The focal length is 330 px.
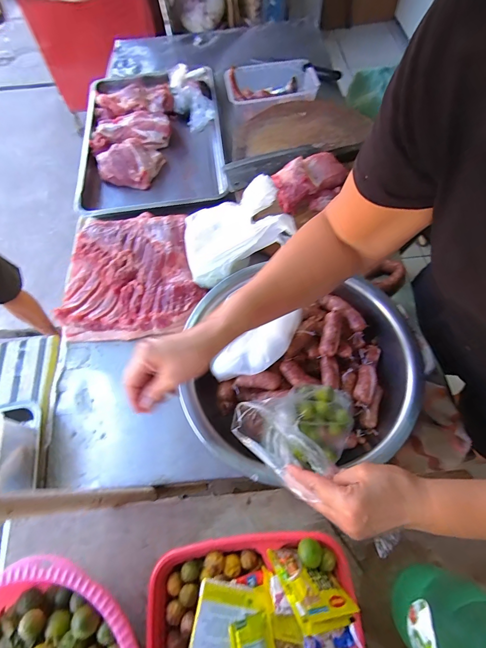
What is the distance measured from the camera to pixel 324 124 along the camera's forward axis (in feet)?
2.622

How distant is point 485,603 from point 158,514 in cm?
34.5

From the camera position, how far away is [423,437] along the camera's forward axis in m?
0.538

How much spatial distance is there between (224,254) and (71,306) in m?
0.334

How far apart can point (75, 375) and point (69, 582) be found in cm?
40.8

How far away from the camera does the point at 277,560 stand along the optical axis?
35.1cm

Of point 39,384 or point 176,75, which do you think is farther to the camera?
point 176,75

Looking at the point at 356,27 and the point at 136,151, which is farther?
the point at 356,27

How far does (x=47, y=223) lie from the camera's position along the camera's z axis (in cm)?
178.5

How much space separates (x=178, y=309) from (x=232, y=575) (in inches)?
17.62

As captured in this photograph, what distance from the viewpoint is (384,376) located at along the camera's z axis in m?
0.573

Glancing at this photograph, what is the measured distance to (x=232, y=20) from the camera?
1.881m

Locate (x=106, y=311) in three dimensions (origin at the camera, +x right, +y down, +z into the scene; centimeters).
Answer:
(-28.2, -2.6, 67.4)

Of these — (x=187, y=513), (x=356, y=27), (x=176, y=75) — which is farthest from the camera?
(x=356, y=27)

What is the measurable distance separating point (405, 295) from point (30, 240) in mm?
1798

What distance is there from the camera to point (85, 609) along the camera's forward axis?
33.7 cm

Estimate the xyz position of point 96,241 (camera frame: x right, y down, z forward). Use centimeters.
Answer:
(-33.1, -18.7, 73.8)

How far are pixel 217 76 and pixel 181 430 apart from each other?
106.2 cm

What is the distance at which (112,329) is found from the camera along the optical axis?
0.674 metres

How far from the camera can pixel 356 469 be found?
366mm

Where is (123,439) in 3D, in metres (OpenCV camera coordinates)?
(-0.220, 0.212, 0.602)

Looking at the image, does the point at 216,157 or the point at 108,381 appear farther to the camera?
the point at 216,157

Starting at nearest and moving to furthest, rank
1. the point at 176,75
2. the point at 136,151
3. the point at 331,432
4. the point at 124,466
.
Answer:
1. the point at 331,432
2. the point at 124,466
3. the point at 136,151
4. the point at 176,75
